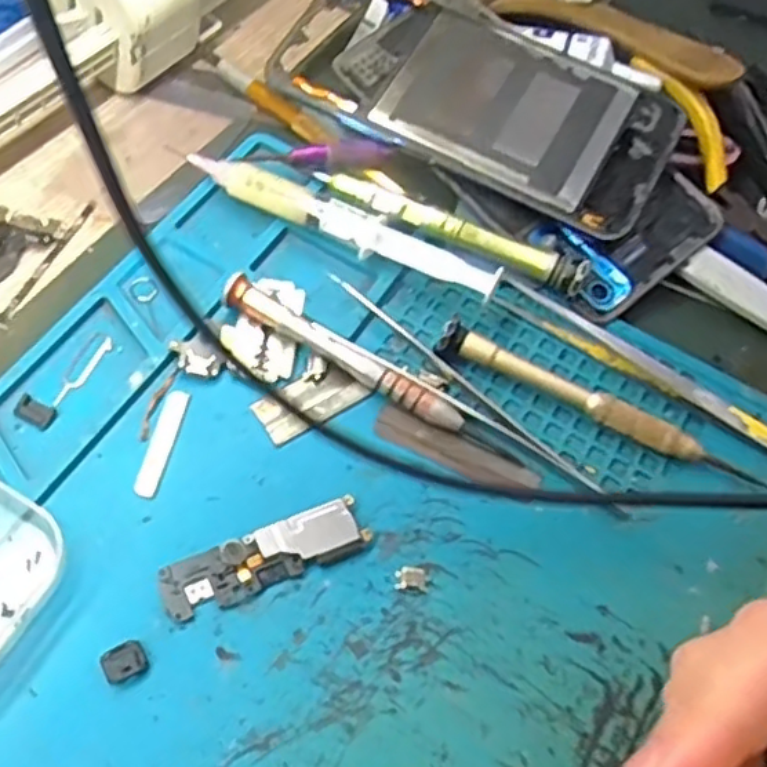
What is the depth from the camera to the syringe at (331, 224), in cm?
30.3
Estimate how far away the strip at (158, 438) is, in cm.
26.1
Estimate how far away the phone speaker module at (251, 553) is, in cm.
24.3
